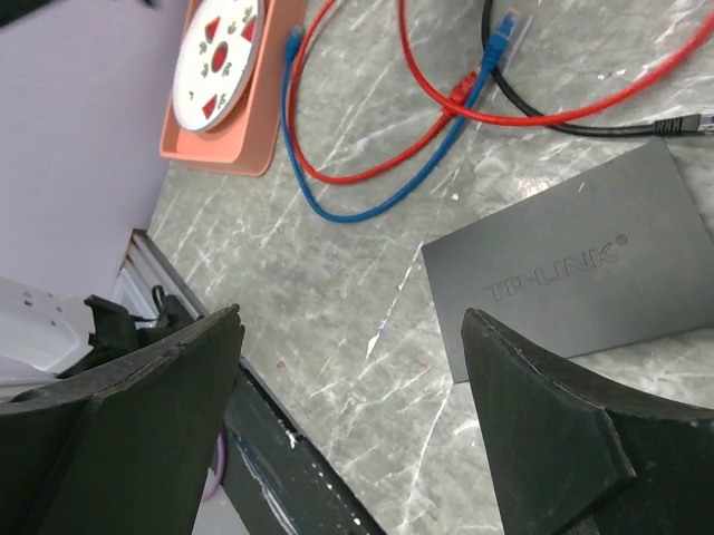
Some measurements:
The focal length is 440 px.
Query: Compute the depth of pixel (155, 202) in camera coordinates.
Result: About 73.9 cm.
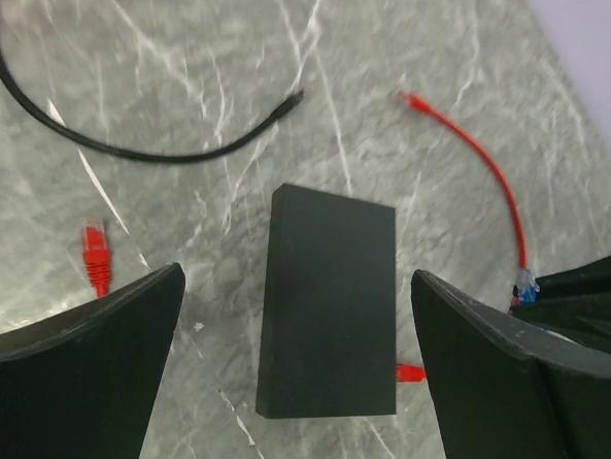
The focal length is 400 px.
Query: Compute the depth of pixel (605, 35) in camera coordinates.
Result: About 53.7 cm.
